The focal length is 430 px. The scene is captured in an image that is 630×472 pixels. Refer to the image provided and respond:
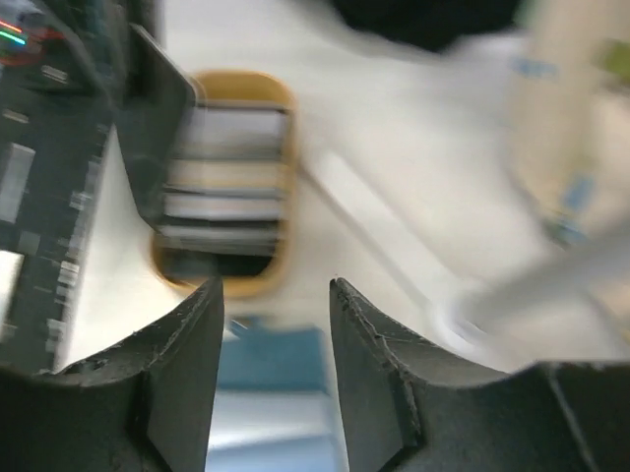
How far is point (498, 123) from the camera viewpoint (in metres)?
0.398

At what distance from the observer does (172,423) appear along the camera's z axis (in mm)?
76

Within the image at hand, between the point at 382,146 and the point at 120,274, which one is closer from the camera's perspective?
the point at 120,274

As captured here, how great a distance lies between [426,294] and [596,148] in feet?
0.444

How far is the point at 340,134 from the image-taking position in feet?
1.251

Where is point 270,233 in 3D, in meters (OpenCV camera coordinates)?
(-0.033, -0.002, 0.310)

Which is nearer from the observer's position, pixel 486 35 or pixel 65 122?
pixel 65 122

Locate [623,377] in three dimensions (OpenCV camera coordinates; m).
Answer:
(0.024, 0.011, 0.035)

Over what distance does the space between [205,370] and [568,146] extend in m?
0.277

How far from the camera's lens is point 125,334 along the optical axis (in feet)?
0.997

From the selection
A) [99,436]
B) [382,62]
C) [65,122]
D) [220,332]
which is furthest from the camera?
[382,62]

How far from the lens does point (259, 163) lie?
1.074 feet

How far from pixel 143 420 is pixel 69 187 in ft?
1.124

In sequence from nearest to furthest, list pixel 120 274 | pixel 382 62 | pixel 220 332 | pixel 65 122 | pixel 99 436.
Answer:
pixel 99 436
pixel 220 332
pixel 120 274
pixel 65 122
pixel 382 62

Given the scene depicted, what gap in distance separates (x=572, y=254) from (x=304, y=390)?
184 mm

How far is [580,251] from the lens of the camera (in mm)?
177

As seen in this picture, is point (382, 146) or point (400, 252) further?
point (382, 146)

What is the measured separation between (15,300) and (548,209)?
40.2 cm

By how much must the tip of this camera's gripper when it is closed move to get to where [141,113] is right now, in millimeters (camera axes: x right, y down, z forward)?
(-37, -53, -29)

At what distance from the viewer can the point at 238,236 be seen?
30.6cm

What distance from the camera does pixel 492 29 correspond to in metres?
0.438

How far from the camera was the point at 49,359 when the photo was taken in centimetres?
29.2

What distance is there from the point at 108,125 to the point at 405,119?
0.267m

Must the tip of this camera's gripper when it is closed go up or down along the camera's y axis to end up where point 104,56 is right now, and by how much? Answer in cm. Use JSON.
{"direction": "up", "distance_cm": 6.5}

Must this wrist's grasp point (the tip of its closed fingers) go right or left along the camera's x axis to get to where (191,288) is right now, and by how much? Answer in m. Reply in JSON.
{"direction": "left", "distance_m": 0.075}

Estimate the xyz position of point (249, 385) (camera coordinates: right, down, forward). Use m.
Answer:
(-0.045, 0.103, 0.288)

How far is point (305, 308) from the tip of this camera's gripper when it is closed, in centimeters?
17.7
